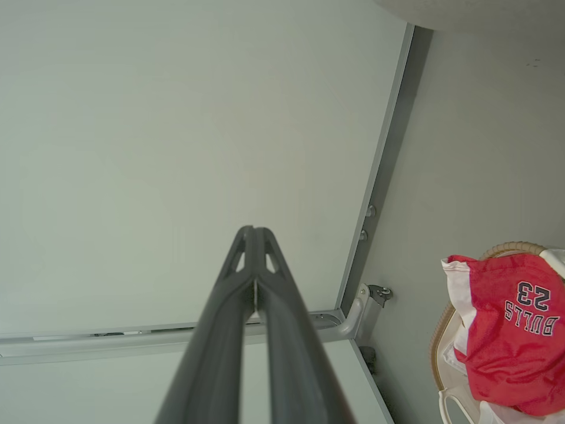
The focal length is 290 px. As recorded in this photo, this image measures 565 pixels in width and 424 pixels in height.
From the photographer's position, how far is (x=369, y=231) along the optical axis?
97.6 cm

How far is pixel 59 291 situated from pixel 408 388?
103.0cm

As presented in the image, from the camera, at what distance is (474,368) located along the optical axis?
44.2 centimetres

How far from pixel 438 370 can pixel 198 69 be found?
71.0 centimetres

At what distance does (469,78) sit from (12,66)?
0.91m

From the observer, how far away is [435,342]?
1.624 feet

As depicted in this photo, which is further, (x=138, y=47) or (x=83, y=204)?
(x=83, y=204)

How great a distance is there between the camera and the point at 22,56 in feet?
1.63

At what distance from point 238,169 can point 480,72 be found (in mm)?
524

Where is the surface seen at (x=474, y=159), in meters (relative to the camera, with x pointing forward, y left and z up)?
(0.594, -0.365, 0.100)

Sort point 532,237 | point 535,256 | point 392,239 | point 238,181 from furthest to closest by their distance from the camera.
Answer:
point 392,239
point 238,181
point 532,237
point 535,256

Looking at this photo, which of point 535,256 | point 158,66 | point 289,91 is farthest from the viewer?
point 289,91

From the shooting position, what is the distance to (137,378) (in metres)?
0.73

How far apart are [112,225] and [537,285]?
2.726 feet

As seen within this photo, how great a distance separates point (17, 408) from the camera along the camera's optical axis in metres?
0.60

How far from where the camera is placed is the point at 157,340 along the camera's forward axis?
840 millimetres

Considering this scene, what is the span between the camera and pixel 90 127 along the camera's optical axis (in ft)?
1.94

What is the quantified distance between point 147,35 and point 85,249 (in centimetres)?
56.7

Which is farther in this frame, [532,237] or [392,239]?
[392,239]

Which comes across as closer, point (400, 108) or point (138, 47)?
point (138, 47)

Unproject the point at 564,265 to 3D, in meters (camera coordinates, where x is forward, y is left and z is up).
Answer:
(0.304, -0.273, -0.052)

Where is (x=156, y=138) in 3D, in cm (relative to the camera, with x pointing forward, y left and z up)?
(63.9, 29.2, 17.0)

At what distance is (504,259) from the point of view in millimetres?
390
